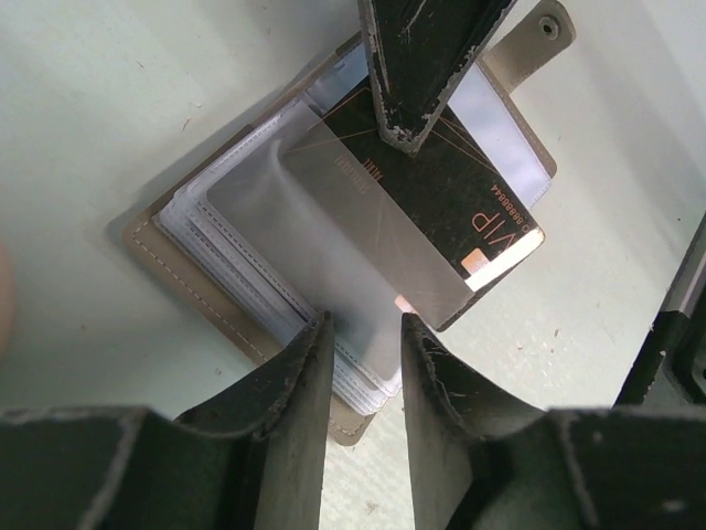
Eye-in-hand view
Question: So which is further, the point at (x=51, y=222) or the point at (x=356, y=391)?
Answer: point at (x=356, y=391)

Question: Please report the distance between the lens and the point at (x=29, y=377). [centimetres]
Answer: 13.2

Question: Is the point at (x=20, y=127) nearer the camera than the point at (x=184, y=73), or is it the reverse?
Answer: point at (x=20, y=127)

Question: Can you tell if the point at (x=60, y=298) is closer to the camera than the point at (x=387, y=412)?
Answer: yes

